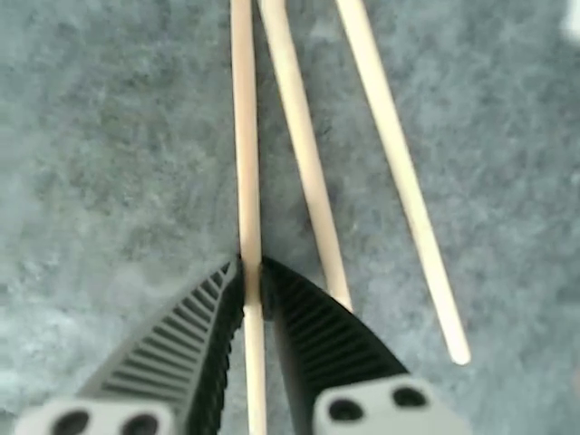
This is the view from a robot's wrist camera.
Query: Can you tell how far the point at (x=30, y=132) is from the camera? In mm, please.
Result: Roughly 106 mm from the viewpoint.
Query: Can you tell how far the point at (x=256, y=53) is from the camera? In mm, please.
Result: Roughly 104 mm from the viewpoint.
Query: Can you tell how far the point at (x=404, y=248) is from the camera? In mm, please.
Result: Roughly 121 mm from the viewpoint.
